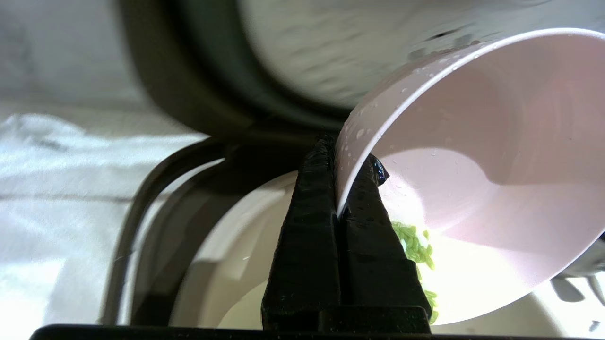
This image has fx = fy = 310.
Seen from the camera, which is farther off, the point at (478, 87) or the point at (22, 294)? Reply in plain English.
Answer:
The point at (22, 294) is the farther one.
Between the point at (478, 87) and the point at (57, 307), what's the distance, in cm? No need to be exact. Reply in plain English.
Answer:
About 33 centimeters, straight-line.
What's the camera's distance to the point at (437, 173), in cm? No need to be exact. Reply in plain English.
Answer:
Looks like 17 centimeters.
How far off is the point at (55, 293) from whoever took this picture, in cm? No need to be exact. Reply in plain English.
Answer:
25 centimeters from the camera.
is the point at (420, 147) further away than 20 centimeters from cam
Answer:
no
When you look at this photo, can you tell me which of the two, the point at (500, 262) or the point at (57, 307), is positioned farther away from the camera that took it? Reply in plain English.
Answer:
The point at (57, 307).
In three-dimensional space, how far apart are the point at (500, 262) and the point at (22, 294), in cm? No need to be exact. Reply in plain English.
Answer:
Somewhere around 34 centimeters.
